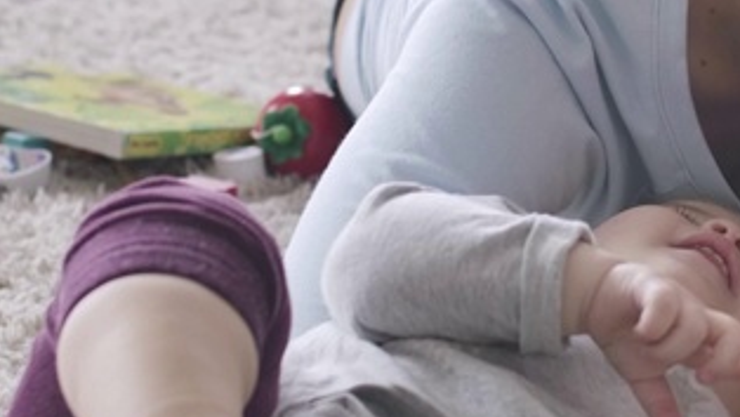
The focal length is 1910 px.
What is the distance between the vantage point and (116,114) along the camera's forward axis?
161 cm

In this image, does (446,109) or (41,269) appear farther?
(41,269)

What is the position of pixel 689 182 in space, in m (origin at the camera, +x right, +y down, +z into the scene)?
(0.19, -0.02, 1.13)

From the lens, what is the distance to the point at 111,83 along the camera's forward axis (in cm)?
173

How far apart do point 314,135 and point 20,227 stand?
0.91 feet

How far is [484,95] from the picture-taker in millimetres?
1075

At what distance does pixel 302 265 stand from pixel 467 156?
108 mm

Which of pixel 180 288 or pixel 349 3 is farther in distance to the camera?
pixel 349 3

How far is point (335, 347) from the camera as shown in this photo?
885 mm

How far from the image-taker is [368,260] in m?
0.87

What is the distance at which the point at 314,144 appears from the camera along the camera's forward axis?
63.1 inches

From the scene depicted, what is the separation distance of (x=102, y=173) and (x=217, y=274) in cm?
84

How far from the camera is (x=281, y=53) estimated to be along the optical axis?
6.39ft

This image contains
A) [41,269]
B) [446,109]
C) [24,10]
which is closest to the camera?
[446,109]

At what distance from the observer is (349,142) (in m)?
1.08

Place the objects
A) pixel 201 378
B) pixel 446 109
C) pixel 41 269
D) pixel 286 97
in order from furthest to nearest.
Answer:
1. pixel 286 97
2. pixel 41 269
3. pixel 446 109
4. pixel 201 378

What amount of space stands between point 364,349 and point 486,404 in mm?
68

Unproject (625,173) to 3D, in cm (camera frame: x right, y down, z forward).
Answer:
(15, -2, 115)

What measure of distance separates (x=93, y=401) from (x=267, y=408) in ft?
0.31

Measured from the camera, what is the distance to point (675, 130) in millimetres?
1131

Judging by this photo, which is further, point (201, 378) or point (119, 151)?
point (119, 151)

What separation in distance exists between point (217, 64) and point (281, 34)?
0.42ft

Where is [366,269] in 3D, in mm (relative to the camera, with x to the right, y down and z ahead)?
(-2, 28, 869)
